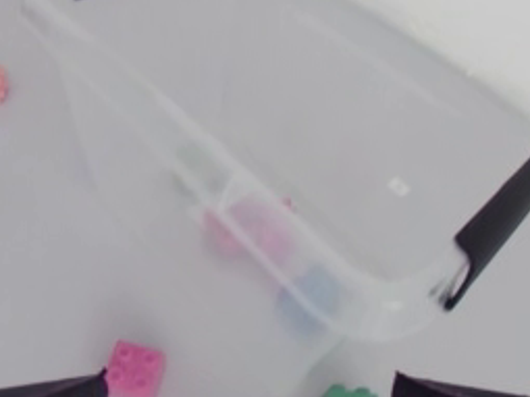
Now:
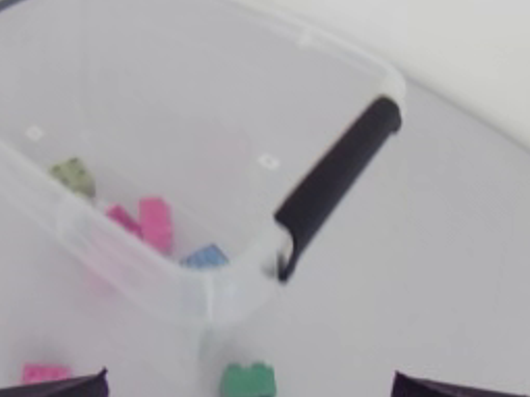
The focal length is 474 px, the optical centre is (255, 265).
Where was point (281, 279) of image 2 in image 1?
[446, 306]
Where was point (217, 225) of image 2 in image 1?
[345, 242]
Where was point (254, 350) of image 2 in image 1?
[362, 375]
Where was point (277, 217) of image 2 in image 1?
[457, 240]
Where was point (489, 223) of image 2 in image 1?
out of view
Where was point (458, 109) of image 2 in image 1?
out of view
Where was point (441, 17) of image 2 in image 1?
out of view
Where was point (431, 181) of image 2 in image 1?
out of view
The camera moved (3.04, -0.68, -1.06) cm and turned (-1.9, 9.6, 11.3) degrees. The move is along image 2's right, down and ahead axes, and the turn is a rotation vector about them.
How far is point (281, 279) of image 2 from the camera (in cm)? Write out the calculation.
Same point in image 1: (446, 306)
Lens distortion: too large to triangulate
Estimated depth: about 17.0 cm
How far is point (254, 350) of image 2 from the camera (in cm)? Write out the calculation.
Same point in image 1: (362, 375)
Lens distortion: small
Without the rotation = (362, 375) rotated by (1.9, -9.6, -11.3) degrees = (298, 341)
Parallax in x = 298 - 254 = 44 px
Pixels from centre = 298 - 255 = 43 px
Depth = (focal length * move right - pixels from centre * move ahead) / parallax = (474 * 3.04 - 43 * (-1.06)) / 44 = (1440.96 - (-45.58)) / 44 = 1486.54 / 44 = 33.8 cm
